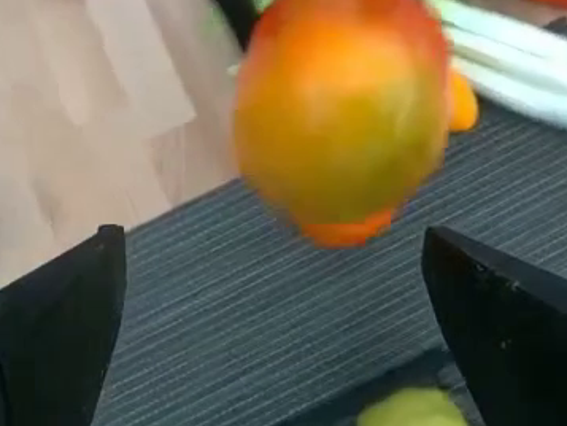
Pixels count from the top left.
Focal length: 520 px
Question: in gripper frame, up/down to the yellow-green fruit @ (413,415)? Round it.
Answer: Down: 20 cm.

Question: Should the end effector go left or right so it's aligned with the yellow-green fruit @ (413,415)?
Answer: Right.

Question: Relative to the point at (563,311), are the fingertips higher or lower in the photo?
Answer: Higher.

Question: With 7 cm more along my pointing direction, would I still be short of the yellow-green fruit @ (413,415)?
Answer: Yes.

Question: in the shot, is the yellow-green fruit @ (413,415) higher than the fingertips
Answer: No.

